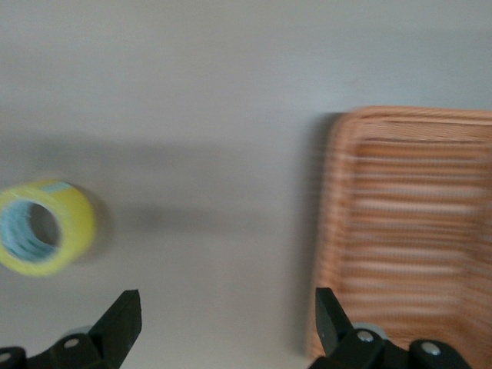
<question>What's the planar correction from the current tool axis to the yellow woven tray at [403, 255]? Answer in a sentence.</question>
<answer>The sideways and vertical offset from the gripper's axis to the yellow woven tray at [403, 255] is 8.6 in right and 2.3 in down.</answer>
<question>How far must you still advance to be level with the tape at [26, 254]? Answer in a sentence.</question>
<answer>In the gripper's forward direction, the gap from the tips to the tape at [26, 254] measures 7.9 in.</answer>
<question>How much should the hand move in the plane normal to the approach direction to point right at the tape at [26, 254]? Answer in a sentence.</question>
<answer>The alignment correction needed for the tape at [26, 254] in the gripper frame is 10.3 in left and 1.9 in down.</answer>
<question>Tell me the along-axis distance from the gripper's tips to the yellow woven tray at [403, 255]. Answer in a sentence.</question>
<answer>Along the gripper's pointing direction, the yellow woven tray at [403, 255] lies ahead of the fingertips by 8.6 in.</answer>
